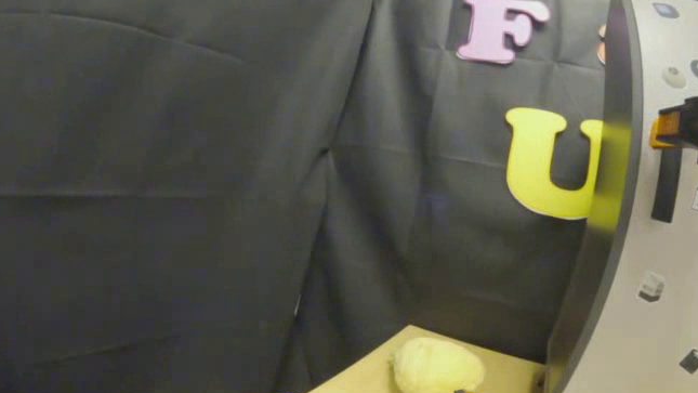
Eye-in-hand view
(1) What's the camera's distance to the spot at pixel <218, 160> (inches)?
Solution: Approximately 30.4 inches
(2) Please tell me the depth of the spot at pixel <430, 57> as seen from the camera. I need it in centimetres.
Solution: Approximately 99.6 centimetres
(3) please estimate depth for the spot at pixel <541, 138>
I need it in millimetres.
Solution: Approximately 803 millimetres
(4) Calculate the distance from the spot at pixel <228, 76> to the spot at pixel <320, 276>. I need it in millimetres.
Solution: Approximately 753 millimetres
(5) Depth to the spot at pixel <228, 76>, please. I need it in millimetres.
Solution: Approximately 747 millimetres
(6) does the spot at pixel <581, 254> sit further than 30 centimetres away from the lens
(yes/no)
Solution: Yes
